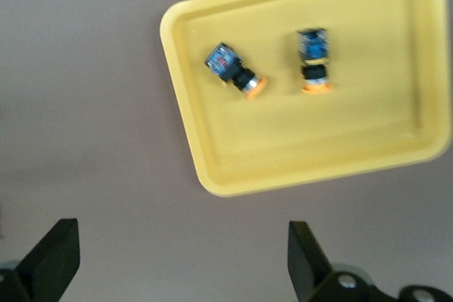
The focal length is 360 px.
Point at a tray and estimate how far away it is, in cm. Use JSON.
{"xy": [191, 117], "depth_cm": 46.7}
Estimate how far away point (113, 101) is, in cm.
49.6
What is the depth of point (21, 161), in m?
0.531
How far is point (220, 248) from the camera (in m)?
0.550
